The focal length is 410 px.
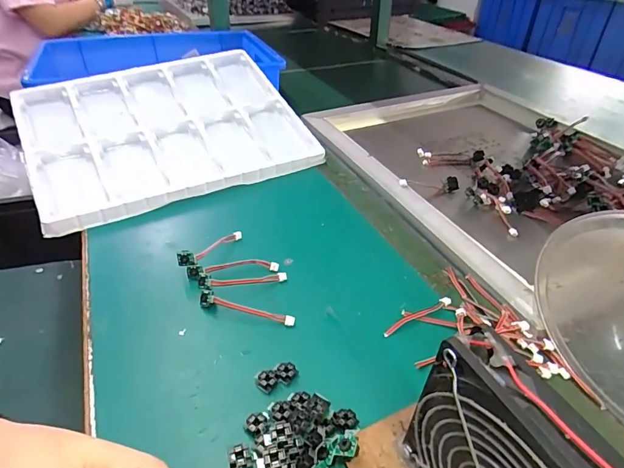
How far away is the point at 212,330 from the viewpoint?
351 millimetres

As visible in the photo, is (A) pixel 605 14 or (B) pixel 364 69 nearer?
(B) pixel 364 69

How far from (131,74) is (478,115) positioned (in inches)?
25.05

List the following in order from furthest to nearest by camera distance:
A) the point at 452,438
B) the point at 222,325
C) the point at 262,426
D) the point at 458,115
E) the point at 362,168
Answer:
1. the point at 458,115
2. the point at 362,168
3. the point at 222,325
4. the point at 262,426
5. the point at 452,438

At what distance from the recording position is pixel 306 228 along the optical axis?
0.47m

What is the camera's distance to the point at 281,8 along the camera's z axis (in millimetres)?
1598

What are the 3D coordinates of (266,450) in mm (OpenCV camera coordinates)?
(-30, 140, 264)

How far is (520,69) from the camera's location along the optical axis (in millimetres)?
1143

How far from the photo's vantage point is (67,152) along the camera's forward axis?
20.97 inches

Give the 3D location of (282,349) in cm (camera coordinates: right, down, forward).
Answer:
(-2.5, 9.6, 33.9)

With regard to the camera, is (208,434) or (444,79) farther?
(444,79)

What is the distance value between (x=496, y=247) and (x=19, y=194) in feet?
3.39

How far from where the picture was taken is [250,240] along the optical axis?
45.5 cm

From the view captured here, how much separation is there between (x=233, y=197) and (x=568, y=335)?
39.3 centimetres

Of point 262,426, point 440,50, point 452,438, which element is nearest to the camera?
point 452,438

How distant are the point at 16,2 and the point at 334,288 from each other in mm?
1245

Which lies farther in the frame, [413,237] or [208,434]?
[413,237]

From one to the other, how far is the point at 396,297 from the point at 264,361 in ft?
0.46

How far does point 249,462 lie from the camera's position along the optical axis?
0.861ft

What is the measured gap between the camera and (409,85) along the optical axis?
1064 millimetres

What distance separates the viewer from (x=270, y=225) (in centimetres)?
48.6

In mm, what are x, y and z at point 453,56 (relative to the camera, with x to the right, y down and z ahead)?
(422, -529, 1218)

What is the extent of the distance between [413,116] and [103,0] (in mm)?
1054
